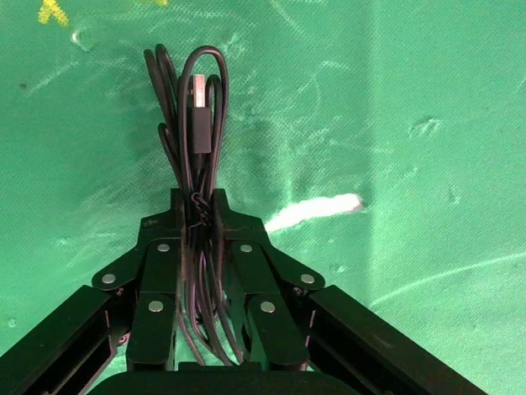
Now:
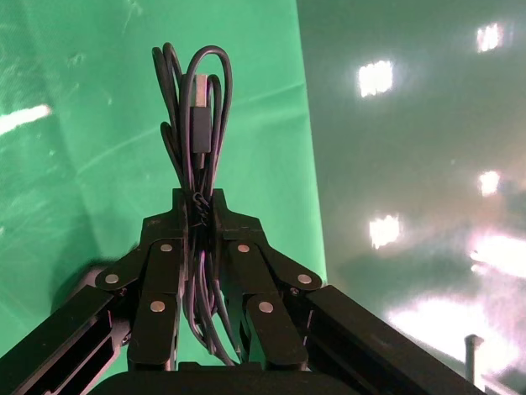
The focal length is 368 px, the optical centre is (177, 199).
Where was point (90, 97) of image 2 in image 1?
[428, 187]
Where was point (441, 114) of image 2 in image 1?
out of view
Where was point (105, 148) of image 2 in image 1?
[424, 270]
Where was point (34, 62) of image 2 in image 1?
[360, 125]
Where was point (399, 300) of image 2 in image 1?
out of view
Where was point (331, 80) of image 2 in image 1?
out of view
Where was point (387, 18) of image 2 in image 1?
out of view
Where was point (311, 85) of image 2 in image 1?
out of view
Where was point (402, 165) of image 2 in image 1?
out of view
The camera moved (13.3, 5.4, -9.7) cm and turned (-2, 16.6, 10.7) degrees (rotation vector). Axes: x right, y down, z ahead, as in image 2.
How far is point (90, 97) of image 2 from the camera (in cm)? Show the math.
Match in image 1: (428, 187)
Lens distortion: small
With the camera's turn undone = (428, 187) rotated by (2, -16.6, -10.7) degrees = (289, 145)
Shift in x = 289 − 90 = 199 px
Pixels from centre = 289 − 177 = 112 px
Depth = (focal length × move right − pixels from centre × move ahead) / shift = (368 × 13.3 − 112 × (-9.7)) / 199 = (4894.4 − (-1086.4)) / 199 = 5980.8 / 199 = 30.1 cm
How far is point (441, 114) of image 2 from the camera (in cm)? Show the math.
Match in image 1: out of view, so can't triangulate
Estimated depth ≈ 50.3 cm
